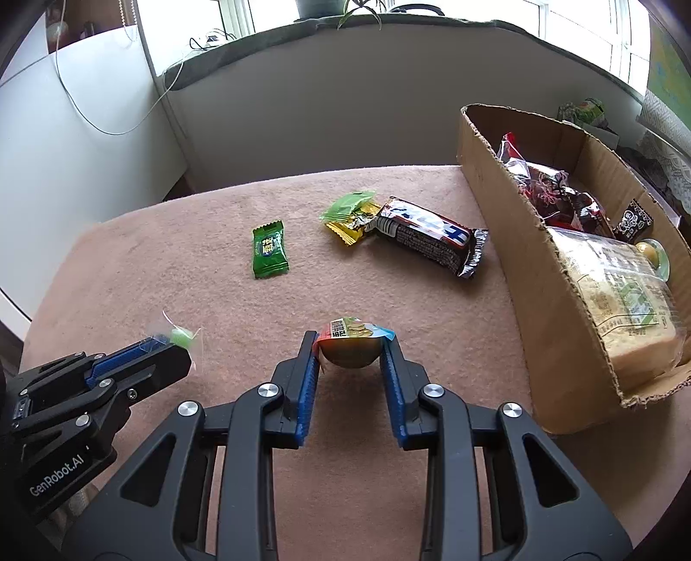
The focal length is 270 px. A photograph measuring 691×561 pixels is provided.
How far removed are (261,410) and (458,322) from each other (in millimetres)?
111

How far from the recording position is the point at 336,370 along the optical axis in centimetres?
12.9

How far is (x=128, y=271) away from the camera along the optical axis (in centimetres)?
20.0

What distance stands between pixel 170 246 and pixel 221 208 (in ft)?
0.206

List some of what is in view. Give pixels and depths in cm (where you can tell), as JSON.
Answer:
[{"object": "small jelly cup", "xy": [352, 345], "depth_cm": 10.7}, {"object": "dark chocolate bar", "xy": [432, 235], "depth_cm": 15.2}, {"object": "yellow packet", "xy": [348, 229], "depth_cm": 18.0}, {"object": "pale green packet", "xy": [348, 205], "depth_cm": 19.3}, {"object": "small black packet", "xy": [633, 222]}, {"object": "green sachet", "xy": [268, 253], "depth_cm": 17.8}]

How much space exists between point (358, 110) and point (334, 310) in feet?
1.907

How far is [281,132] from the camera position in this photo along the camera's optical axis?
60.2cm

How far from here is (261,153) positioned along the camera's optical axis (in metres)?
0.648

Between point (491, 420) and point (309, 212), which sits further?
point (309, 212)

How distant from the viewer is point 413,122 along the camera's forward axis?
0.577 m

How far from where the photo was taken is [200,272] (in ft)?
0.603

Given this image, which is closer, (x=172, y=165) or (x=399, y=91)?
(x=399, y=91)

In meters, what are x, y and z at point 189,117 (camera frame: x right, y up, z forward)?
(-0.427, 0.423, 0.539)

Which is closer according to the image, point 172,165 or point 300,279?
point 300,279

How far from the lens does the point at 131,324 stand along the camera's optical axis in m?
0.159

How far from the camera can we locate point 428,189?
8.41 inches

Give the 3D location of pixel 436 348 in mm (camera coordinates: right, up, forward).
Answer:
(46, -39, 129)

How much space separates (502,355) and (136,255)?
322mm
